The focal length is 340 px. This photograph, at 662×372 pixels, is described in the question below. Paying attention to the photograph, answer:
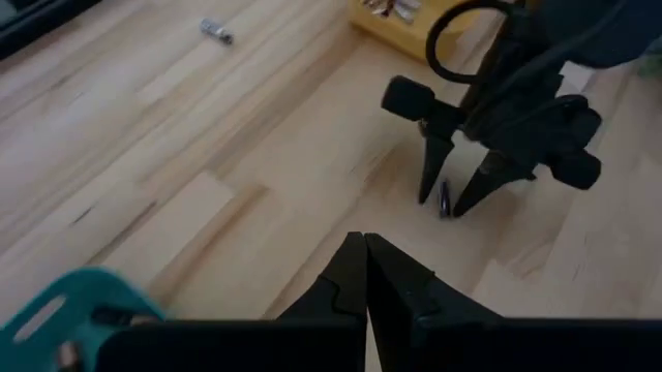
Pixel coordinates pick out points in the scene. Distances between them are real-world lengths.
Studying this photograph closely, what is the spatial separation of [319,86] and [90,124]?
239mm

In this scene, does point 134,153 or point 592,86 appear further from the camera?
point 592,86

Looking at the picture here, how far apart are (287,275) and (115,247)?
15.3cm

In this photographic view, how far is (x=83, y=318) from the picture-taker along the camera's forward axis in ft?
0.857

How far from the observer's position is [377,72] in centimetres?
39.4

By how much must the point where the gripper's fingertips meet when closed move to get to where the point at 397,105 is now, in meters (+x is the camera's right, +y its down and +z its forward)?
(0.042, -0.086, 0.161)

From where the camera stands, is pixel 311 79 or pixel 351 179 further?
pixel 311 79

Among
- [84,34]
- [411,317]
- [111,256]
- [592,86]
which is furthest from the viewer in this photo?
[592,86]

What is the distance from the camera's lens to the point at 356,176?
0.340m

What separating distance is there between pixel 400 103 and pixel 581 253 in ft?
0.796

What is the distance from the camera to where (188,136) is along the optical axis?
33.9cm

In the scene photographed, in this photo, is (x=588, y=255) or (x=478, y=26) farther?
(x=478, y=26)

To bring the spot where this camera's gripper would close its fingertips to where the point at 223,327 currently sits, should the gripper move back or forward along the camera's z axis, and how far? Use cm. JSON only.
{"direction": "back", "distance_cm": 7.5}

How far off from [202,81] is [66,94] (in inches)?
5.36

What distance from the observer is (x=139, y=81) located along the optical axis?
1.178 feet

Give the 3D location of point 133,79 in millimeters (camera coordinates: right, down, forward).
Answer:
(-216, -119, 359)

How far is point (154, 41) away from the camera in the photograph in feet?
1.250

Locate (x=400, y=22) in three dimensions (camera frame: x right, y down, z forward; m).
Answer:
(0.086, -0.213, 0.425)

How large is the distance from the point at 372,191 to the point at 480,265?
0.123 m

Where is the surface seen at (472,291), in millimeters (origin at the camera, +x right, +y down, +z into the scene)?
(128, 95, 306)

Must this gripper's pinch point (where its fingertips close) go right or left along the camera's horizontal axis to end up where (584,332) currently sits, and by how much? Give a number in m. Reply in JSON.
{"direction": "right", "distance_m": 0.016}

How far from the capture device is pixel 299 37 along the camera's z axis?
0.404m

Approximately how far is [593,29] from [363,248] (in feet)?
0.624

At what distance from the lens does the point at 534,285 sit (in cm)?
31.4

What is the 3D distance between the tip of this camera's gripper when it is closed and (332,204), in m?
0.217

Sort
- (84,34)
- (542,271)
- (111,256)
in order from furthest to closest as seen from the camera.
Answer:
(84,34), (542,271), (111,256)

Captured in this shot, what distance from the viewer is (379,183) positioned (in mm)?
340
